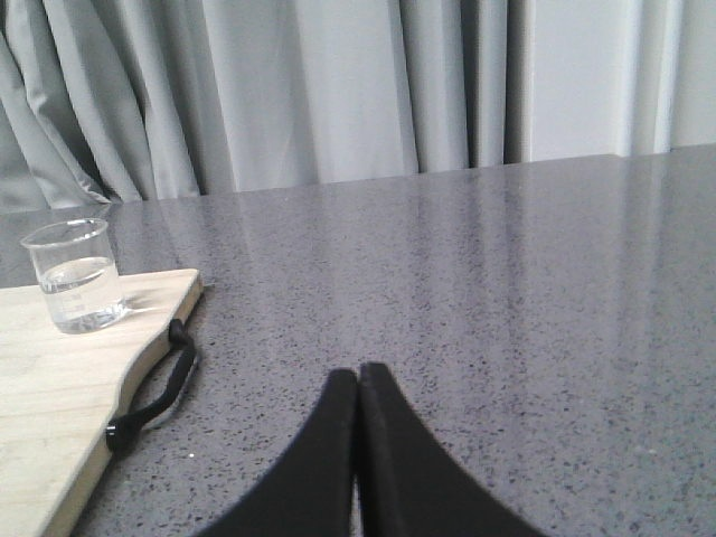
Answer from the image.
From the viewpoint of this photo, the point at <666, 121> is 71.3 centimeters away.
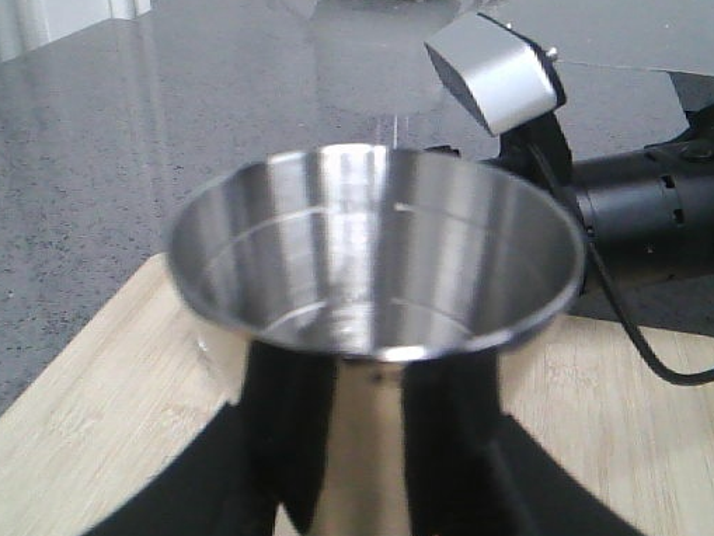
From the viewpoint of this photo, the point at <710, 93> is 68.3 centimeters away.
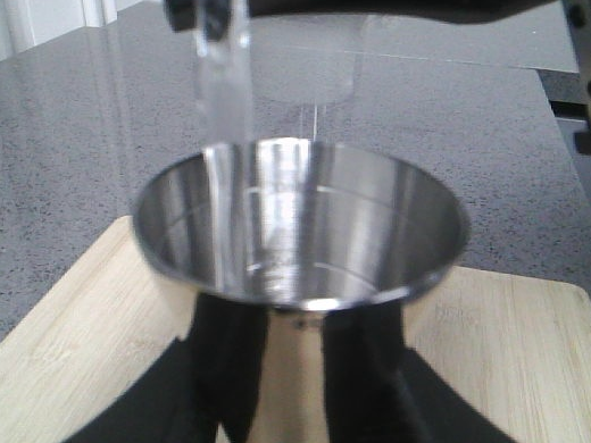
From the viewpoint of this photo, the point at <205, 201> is 10.0 centimeters away.
